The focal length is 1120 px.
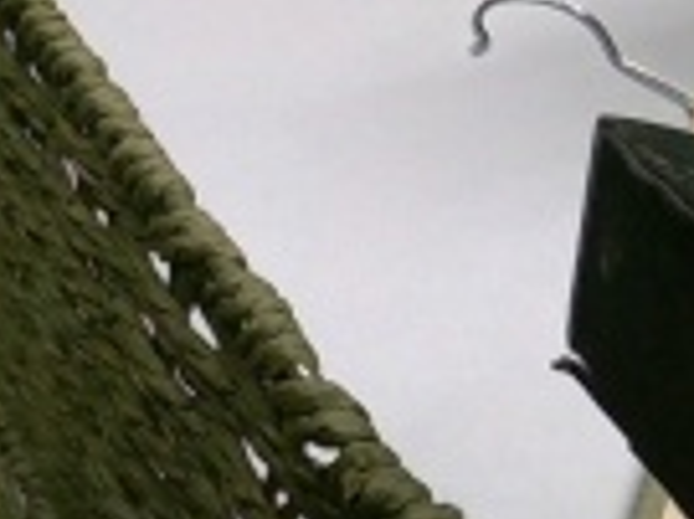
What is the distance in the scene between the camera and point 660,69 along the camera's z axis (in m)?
0.40

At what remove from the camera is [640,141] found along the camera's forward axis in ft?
0.34

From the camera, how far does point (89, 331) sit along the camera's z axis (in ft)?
0.57

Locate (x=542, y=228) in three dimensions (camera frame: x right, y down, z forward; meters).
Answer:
(0.055, -0.009, 0.333)

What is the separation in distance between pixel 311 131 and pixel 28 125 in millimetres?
170

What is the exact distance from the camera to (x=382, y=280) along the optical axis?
0.30 meters

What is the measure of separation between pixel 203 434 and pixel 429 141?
0.700ft

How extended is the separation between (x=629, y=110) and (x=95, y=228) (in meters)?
0.26

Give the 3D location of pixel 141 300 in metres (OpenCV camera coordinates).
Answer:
(-0.029, 0.006, 0.154)

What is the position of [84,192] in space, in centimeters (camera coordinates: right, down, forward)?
(-3.9, -1.0, 16.3)

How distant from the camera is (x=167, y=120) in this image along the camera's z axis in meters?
0.33

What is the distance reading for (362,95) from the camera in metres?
0.36

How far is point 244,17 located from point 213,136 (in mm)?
62

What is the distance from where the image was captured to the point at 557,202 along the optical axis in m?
0.34

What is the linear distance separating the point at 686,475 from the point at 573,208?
251mm

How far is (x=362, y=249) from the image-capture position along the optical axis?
12.21 inches

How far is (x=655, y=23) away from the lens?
0.42 meters
